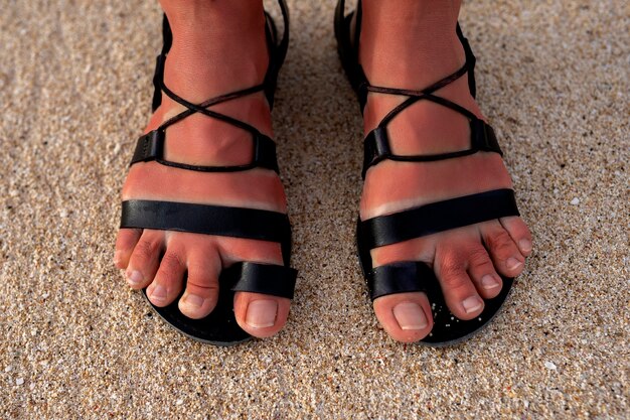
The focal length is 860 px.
- width across the black toe loop at pixel (265, 279): 0.016m
- the black toe loop at pixel (265, 279) longest dimension: 0.037m
- the black toe loop at pixel (265, 279) distance to camera: 0.457m
